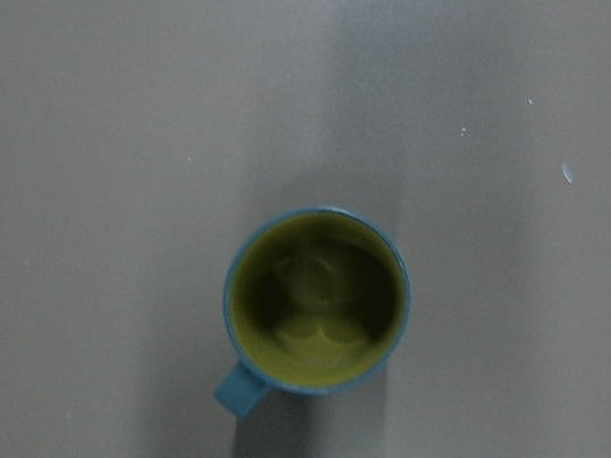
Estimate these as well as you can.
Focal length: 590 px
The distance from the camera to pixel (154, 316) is 36.4cm.
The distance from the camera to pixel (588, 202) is 35.4cm.
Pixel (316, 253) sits 35.3cm from the camera.
